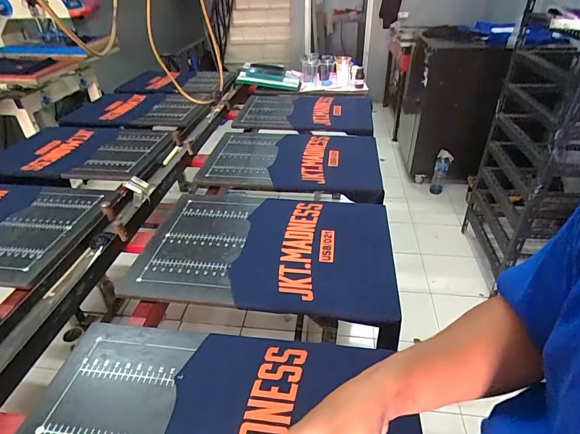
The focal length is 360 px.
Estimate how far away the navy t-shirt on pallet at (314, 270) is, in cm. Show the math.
Edges: (228, 269), (395, 268)
Real size ≈ 40.9 cm
Size in the image = √((395 - 228)² + (269 - 268)²) = 167 px
Distance from the camera = focal length × real size / size in the image = 360 × 40.9 / 167 = 88.2 cm
